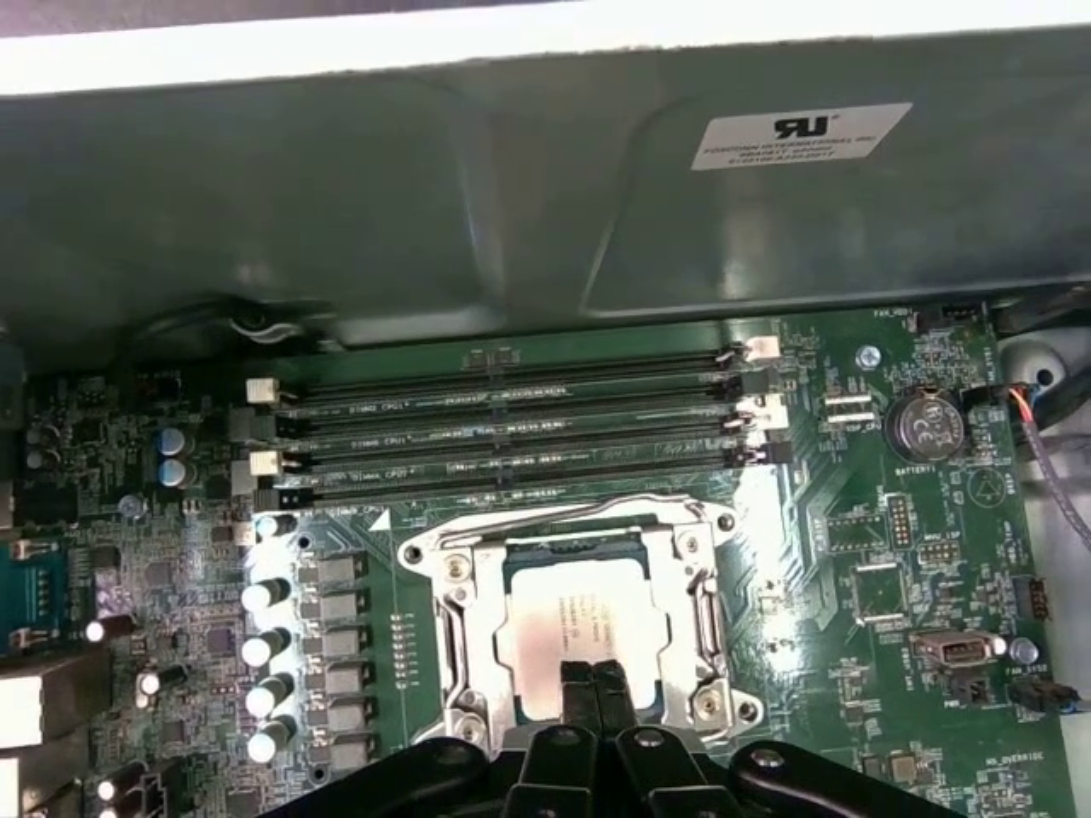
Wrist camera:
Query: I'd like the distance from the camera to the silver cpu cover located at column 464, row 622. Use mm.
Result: 193
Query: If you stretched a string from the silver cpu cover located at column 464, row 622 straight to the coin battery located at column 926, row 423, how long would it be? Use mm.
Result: 151
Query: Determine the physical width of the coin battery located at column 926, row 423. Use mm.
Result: 24
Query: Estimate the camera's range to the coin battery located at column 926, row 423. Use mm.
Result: 205
